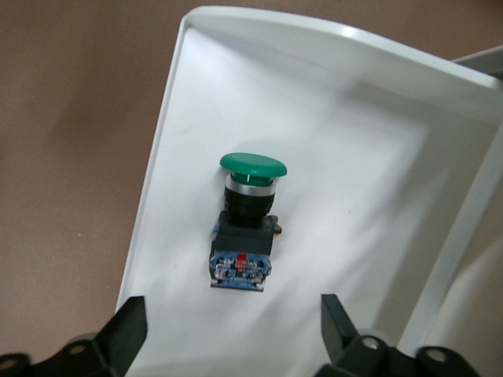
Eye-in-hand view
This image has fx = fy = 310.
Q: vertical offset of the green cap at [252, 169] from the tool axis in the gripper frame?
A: up 69 millimetres
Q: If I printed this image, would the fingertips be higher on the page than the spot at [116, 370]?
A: yes
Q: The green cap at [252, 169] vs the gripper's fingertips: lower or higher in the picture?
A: higher
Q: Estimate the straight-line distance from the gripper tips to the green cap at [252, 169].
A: 74 millimetres
